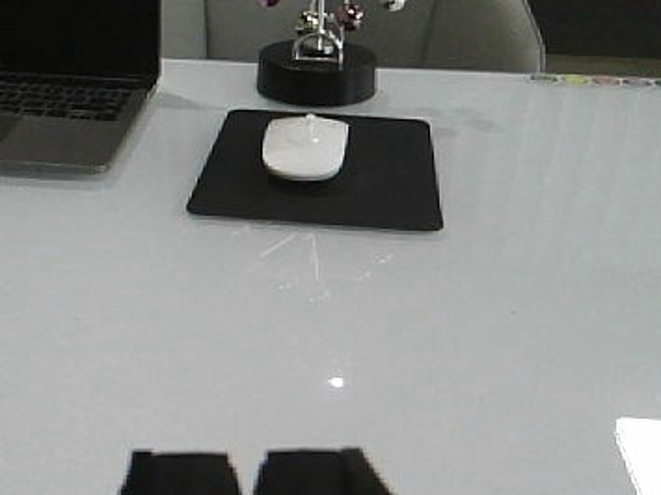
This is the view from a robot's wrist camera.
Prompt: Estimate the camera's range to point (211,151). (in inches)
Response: Roughly 26.8 inches from the viewpoint.

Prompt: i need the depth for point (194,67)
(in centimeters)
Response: About 86.3 centimeters from the camera.

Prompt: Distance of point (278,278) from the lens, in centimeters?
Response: Somewhere near 51.5 centimeters.

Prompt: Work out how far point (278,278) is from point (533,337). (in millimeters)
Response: I'd say 139 millimeters.

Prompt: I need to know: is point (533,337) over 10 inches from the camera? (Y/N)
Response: Y.

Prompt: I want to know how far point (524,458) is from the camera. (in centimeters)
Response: About 39.4 centimeters.

